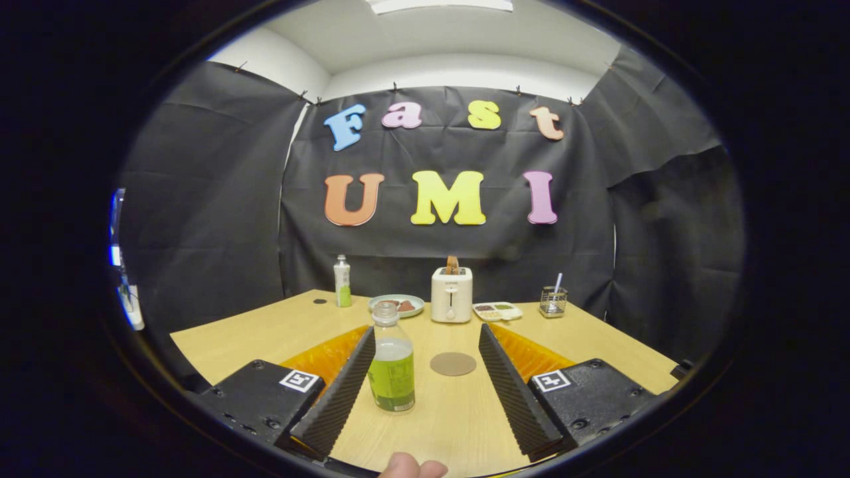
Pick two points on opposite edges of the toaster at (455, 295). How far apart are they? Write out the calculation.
Physical span ≈ 11.7 cm
Edges: (431, 295), (472, 295)
Apparent span = 472 - 431 = 41 px
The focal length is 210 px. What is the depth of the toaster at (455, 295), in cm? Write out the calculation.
Depth = focal length · physical span / apparent span = 210 · 11.7 / 41 = 59.9 cm
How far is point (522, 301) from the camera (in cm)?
88.1
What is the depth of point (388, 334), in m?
0.196
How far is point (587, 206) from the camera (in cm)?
85.1
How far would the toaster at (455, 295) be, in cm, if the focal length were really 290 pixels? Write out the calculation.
Depth = focal length · physical span / apparent span = 290 · 11.7 / 41 = 82.8 cm
